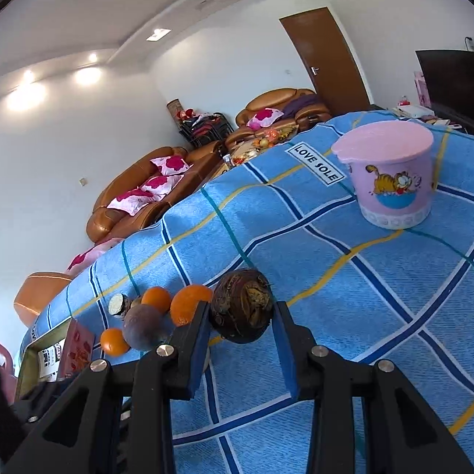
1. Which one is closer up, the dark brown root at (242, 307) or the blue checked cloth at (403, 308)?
the dark brown root
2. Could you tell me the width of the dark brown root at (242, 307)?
roughly 1.3 inches
